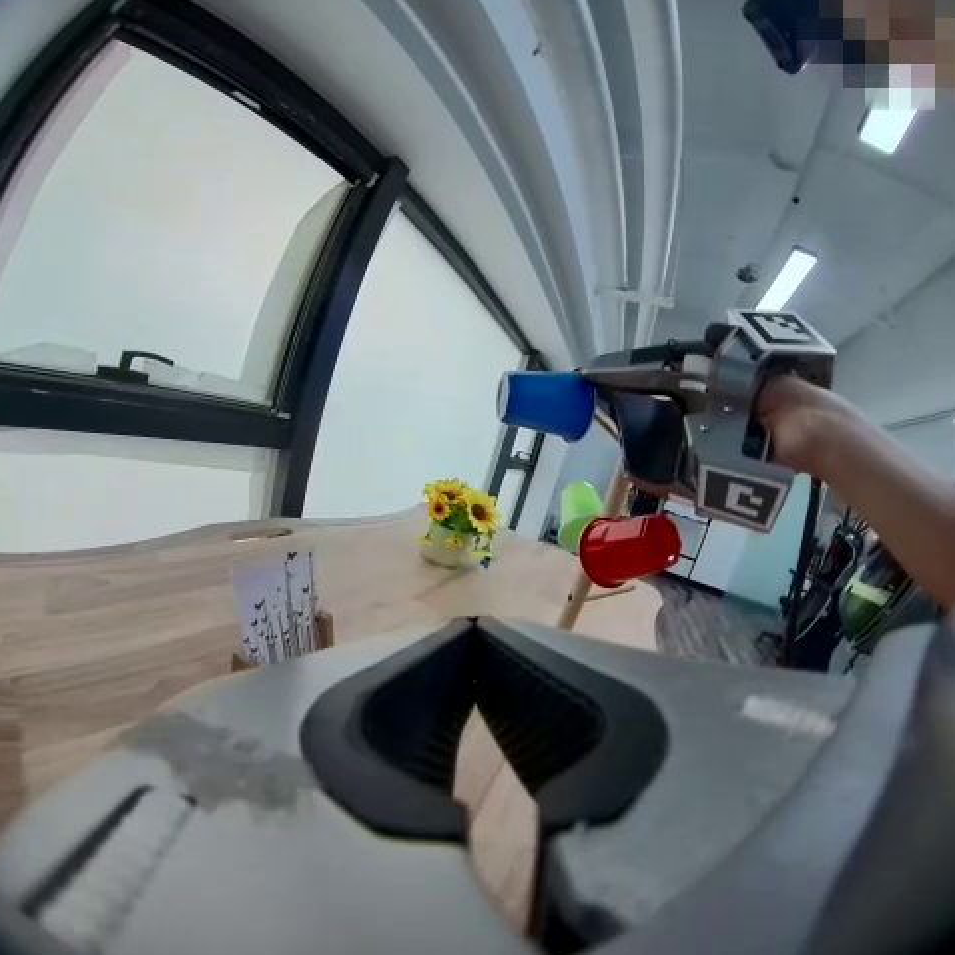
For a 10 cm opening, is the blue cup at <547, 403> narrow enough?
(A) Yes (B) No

A

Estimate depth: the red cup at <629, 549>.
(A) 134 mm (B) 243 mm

B

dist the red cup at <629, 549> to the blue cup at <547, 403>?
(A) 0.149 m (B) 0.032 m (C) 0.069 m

A

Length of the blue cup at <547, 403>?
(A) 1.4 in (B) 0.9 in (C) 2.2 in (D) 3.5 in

D

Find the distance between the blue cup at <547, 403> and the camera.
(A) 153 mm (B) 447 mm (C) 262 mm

C

